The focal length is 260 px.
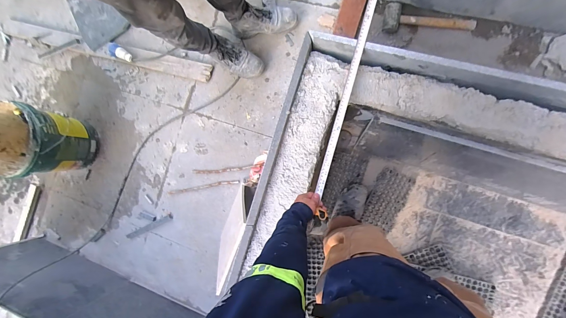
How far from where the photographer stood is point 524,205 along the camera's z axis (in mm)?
1109

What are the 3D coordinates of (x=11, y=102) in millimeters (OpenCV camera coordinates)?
(-981, -203, 931)

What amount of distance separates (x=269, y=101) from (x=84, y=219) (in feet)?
3.478

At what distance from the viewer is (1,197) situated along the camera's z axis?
1252 millimetres

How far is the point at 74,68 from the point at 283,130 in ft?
3.809

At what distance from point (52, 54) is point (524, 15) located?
1948 mm

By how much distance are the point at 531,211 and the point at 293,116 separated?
3.623ft

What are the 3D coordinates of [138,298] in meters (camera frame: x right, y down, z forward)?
(-0.630, 0.609, 1.120)

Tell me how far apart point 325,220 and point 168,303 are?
91.1 centimetres

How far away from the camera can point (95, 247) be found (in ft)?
4.006

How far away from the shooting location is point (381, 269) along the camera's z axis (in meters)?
0.459

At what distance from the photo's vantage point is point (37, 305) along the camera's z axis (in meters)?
0.909

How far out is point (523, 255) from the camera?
1.108 metres

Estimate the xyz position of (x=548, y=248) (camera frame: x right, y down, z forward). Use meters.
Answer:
(1.075, 0.363, 1.089)

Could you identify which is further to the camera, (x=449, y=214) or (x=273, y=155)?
(x=449, y=214)

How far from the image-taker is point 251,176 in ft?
3.602

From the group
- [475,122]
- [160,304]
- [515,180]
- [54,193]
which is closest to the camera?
[475,122]

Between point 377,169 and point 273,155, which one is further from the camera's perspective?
point 377,169

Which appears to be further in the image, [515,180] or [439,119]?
[515,180]

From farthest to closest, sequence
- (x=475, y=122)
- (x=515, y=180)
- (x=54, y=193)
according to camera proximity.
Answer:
(x=54, y=193) → (x=515, y=180) → (x=475, y=122)

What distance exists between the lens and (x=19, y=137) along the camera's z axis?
106.9 cm

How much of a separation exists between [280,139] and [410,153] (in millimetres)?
585

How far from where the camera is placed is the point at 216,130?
116.3cm
